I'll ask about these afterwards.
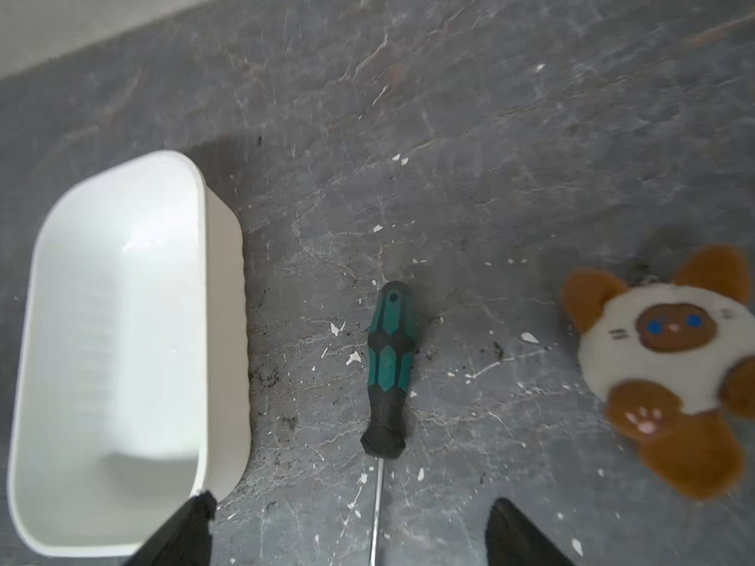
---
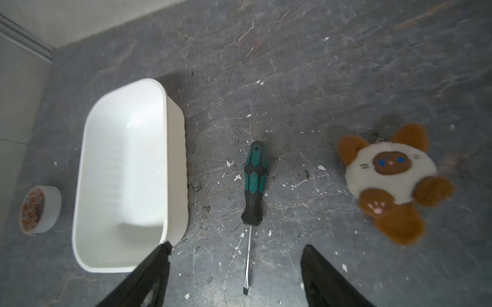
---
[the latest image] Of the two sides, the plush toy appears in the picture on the right.
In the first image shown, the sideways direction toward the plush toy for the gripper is right.
